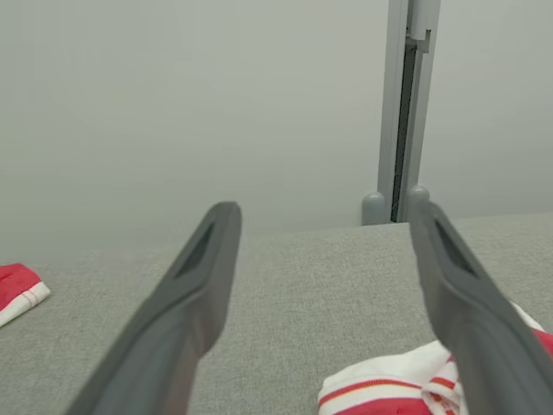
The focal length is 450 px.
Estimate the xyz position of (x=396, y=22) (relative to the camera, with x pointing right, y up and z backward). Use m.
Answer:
(0.174, 0.267, -0.626)

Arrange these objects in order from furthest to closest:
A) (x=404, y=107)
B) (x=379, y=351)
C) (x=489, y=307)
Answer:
(x=404, y=107)
(x=379, y=351)
(x=489, y=307)

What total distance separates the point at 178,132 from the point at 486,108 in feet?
1.59

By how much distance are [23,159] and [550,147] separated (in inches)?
32.84

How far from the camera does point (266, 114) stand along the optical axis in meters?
0.67

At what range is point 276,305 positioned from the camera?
32.0 centimetres

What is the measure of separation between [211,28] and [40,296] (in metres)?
0.41

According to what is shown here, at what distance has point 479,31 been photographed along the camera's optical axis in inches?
25.13

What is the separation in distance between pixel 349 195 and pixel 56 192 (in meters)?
0.44

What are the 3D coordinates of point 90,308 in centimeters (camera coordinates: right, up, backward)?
(-13.2, -7.3, -33.7)

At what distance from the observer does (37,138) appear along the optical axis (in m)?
0.66

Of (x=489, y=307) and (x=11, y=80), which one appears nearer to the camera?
(x=489, y=307)

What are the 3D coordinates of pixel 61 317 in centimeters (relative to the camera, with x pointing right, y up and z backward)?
(-14.7, -7.7, -32.8)

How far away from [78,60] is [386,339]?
54.6 cm

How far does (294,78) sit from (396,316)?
1.445ft

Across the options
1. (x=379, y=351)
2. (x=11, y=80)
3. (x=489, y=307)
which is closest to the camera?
(x=489, y=307)

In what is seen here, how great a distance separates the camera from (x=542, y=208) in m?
0.77

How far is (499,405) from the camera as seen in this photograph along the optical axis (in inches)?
2.31

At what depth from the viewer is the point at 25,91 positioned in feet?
2.06

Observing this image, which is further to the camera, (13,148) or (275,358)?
(13,148)

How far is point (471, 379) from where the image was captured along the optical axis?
68mm

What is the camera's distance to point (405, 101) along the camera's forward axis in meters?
0.70

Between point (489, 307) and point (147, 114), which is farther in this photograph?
point (147, 114)
